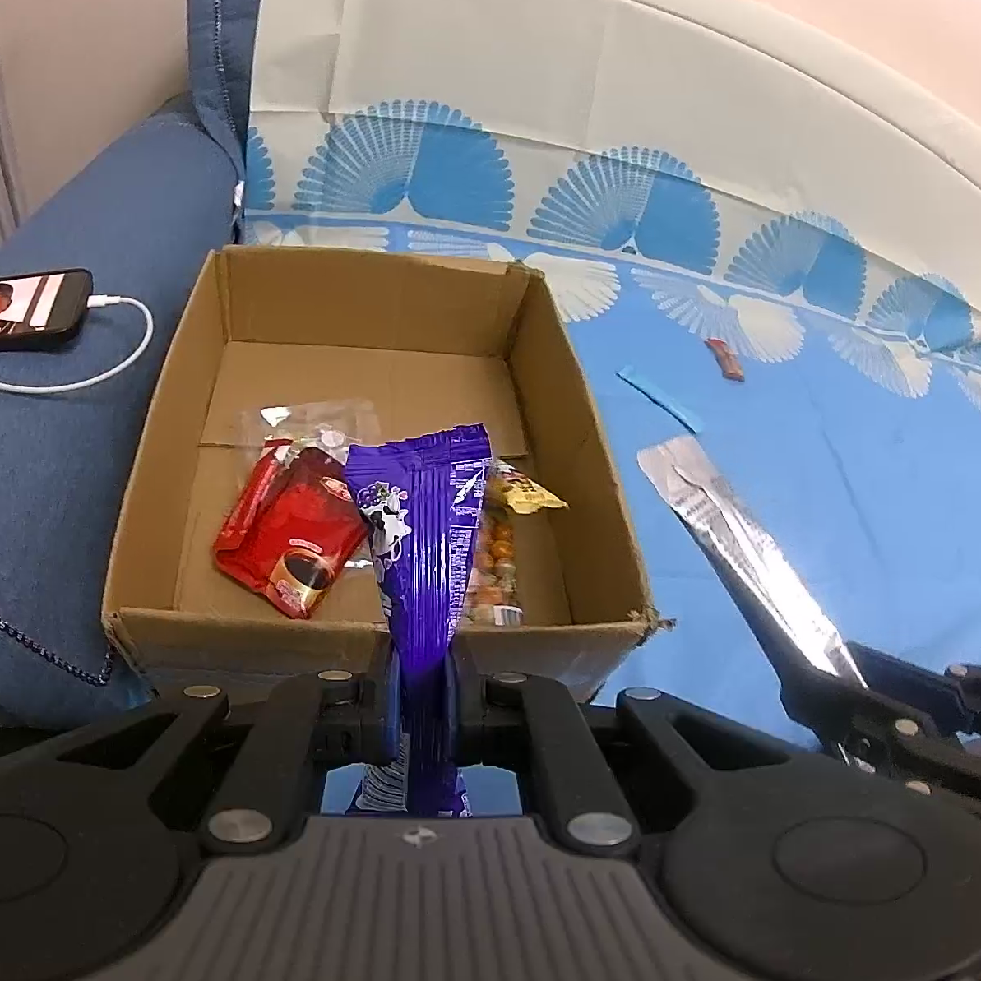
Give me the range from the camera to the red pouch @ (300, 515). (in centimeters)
40.0 centimeters
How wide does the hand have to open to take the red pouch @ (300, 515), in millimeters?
83 millimeters
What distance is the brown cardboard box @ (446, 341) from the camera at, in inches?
21.6 inches
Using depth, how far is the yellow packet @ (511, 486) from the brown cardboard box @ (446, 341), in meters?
0.210 meters
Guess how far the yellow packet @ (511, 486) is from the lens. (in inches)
15.4 inches
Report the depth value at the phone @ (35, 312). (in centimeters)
32.5 centimeters
